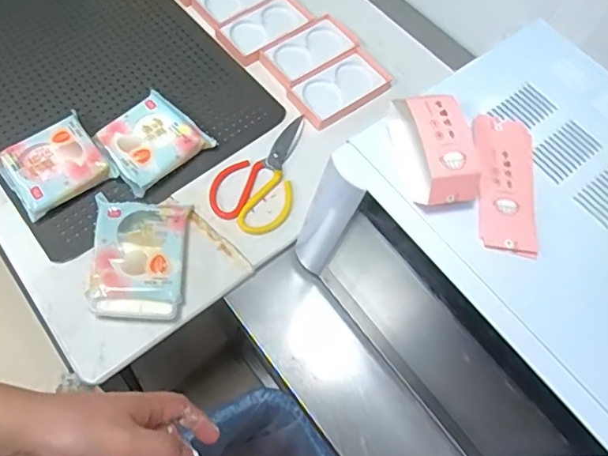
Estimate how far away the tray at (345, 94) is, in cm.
85.0
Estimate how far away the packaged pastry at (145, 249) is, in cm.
68.1
